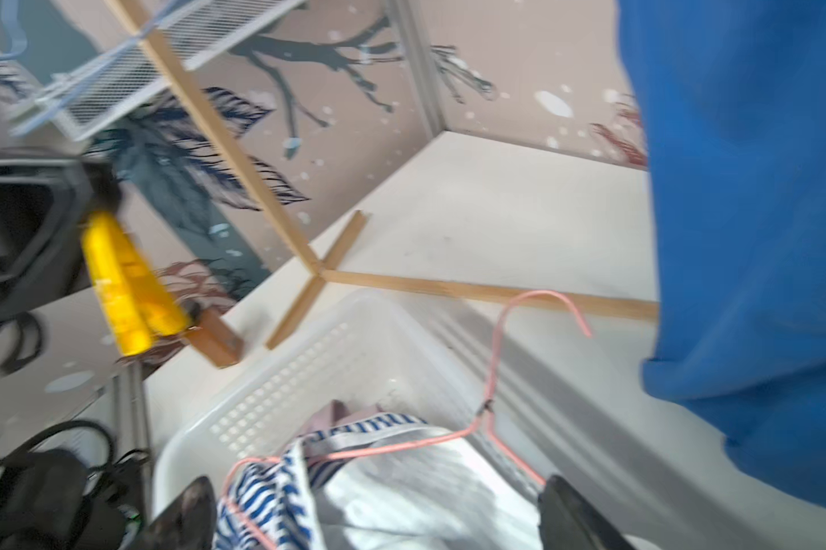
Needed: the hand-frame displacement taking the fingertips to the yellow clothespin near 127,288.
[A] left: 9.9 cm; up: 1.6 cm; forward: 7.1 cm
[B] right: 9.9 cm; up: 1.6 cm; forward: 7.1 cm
[A] left: 9.9 cm; up: 1.6 cm; forward: 7.1 cm

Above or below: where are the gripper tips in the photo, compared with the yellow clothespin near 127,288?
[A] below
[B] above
[A] below

